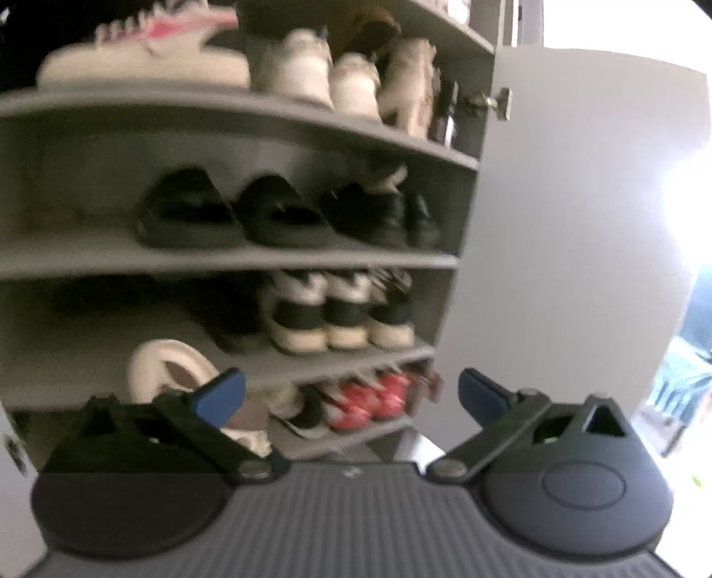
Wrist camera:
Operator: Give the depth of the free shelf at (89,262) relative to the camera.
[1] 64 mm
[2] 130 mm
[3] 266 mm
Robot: [3]
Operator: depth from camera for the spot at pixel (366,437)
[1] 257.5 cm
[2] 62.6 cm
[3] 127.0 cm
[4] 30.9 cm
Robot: [2]
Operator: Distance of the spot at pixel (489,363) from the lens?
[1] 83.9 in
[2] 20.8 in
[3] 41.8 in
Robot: [2]
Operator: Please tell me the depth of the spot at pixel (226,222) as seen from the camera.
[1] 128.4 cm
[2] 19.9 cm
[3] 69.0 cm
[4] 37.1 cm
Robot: [4]
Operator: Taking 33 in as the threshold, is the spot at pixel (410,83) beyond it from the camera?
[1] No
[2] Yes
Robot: [1]
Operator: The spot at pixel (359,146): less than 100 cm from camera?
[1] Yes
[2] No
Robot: [1]
